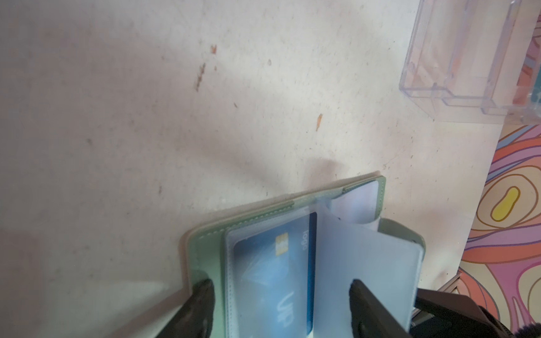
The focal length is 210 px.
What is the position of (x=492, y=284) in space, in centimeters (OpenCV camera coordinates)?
(59.5, 28.9, 52.4)

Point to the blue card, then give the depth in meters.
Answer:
(272, 275), 0.119 meters

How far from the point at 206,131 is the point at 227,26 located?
0.127 feet

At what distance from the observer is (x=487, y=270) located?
53.5cm

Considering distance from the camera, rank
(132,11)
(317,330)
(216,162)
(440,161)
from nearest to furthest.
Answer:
(132,11), (216,162), (317,330), (440,161)

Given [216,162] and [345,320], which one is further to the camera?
[345,320]

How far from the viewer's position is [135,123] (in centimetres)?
7.4

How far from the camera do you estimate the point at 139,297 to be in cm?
8.6

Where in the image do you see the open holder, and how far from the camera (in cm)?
(204, 246), 9.6 cm

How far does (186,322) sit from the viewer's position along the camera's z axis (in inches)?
2.75

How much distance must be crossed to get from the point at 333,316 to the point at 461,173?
0.371m

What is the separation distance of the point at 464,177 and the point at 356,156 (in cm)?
36.4

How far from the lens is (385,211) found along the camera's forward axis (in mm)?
199

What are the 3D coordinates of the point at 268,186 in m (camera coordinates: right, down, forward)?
(-0.001, 0.009, 0.111)

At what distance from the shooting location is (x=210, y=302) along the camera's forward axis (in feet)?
0.297

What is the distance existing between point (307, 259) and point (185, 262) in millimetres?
74

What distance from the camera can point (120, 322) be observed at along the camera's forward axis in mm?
84

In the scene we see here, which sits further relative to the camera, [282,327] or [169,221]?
[282,327]

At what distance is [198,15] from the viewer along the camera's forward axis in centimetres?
7.8
